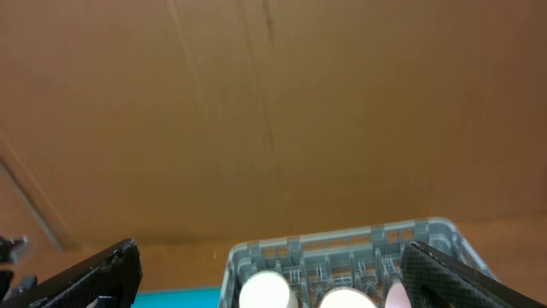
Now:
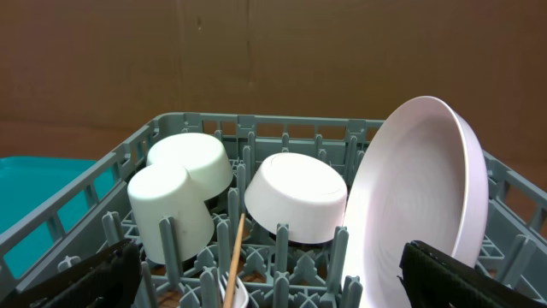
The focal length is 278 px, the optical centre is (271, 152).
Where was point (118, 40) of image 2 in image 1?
[178, 186]
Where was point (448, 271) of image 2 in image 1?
on the gripper
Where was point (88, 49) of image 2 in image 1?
[157, 195]
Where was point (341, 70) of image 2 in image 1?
[354, 174]
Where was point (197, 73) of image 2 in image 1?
[242, 196]
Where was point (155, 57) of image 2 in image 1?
[209, 192]
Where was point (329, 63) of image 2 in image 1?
[344, 171]
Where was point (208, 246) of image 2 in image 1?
out of view
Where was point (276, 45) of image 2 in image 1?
[299, 168]
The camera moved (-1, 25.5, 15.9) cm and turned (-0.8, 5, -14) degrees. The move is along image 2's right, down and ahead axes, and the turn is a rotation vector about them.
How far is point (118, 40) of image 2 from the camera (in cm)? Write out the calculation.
Same point in image 1: (178, 186)
Lens distortion: small
Corrected for the turn = (178, 186) rotated by (0.8, -5, 14) degrees = (145, 156)
Parallax in y = 156 − 40 = 116 px
Pixels from centre = 156 − 152 = 4 px
Depth = (focal length × move down − pixels from centre × move ahead) / parallax = (278 × 25.5 − 4 × 15.9) / 116 = (7089 − 63.6) / 116 = 7025.4 / 116 = 60.6 cm
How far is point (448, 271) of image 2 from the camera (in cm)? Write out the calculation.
Same point in image 1: it moves with the camera, so can't triangulate
Estimated depth ≈ 7.1 cm
